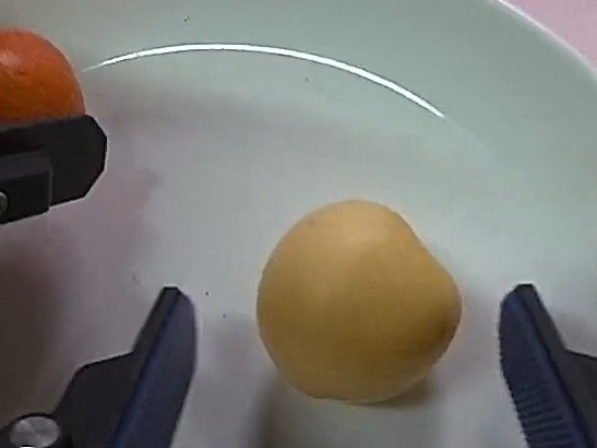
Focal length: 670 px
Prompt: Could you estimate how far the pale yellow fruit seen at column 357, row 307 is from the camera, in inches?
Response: Depth: 4.5 in.

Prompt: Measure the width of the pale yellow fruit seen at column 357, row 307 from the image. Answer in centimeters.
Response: Looks like 3.7 cm.

